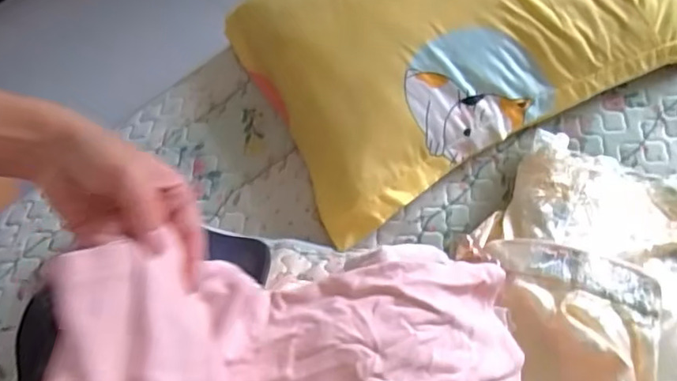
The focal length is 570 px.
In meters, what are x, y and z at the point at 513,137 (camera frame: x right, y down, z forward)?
(0.236, -0.073, 0.739)

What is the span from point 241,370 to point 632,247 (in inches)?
16.64

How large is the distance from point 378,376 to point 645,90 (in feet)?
1.886

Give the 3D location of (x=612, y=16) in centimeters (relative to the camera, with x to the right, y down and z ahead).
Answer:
(36.2, -22.9, 69.8)

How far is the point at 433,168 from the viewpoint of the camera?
70.0 cm

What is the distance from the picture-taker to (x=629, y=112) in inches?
29.37

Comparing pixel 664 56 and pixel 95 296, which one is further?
pixel 664 56

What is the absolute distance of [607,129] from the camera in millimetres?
739

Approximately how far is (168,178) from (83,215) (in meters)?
0.059

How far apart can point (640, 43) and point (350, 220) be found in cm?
45.0

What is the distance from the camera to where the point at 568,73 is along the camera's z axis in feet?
2.323

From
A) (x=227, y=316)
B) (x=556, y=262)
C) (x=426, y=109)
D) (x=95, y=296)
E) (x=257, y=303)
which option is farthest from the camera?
(x=426, y=109)

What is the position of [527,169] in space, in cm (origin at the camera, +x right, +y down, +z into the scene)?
(23.4, -2.7, 67.8)

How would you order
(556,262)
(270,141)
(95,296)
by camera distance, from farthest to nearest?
(270,141), (556,262), (95,296)

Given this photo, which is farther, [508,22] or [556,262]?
[508,22]

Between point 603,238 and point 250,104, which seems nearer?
point 603,238

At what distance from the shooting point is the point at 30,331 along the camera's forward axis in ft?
1.812

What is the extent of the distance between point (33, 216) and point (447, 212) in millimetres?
532

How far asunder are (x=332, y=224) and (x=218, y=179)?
172 mm

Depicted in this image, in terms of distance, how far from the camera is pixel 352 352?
0.447 m

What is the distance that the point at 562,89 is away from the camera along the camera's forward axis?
0.713 meters

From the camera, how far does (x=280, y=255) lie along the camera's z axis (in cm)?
67.1

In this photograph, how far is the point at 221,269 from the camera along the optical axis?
433mm
